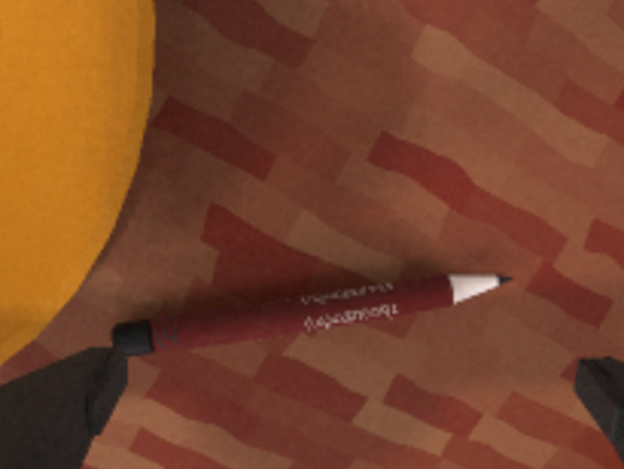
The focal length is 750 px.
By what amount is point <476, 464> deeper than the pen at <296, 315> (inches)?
1.1
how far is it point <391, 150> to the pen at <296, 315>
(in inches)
1.7
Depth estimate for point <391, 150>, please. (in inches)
6.5
